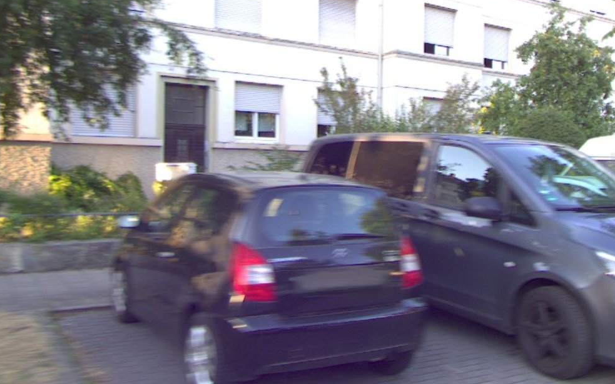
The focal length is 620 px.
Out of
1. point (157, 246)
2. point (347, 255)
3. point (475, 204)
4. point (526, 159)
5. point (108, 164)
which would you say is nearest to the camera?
point (347, 255)

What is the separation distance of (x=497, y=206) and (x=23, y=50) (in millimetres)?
7282

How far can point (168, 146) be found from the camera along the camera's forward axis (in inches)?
664

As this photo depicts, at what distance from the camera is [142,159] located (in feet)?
52.8

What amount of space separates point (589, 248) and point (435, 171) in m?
2.00

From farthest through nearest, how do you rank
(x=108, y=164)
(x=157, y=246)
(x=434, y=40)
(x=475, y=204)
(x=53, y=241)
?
(x=434, y=40)
(x=108, y=164)
(x=53, y=241)
(x=475, y=204)
(x=157, y=246)

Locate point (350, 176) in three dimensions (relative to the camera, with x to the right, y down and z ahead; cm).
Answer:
(32, -11, 446)

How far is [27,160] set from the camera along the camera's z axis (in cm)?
1398

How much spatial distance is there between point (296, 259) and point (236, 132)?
14.2 m

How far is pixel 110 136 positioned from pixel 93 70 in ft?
18.4

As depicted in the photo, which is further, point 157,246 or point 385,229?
point 157,246

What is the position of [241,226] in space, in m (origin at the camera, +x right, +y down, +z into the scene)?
(-0.40, 0.20, 3.80)

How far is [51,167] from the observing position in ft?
47.1

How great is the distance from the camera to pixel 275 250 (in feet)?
12.5

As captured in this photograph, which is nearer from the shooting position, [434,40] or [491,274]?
[491,274]

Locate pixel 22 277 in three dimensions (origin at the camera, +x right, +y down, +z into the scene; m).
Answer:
(-3.46, 1.00, 7.56)

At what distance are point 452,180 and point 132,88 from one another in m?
11.6

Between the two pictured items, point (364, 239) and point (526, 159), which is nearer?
point (364, 239)

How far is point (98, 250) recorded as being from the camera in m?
8.79

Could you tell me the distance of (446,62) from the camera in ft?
69.0

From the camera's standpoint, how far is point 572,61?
18982mm

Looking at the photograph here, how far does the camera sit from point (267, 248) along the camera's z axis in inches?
152

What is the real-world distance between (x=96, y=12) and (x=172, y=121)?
779 cm
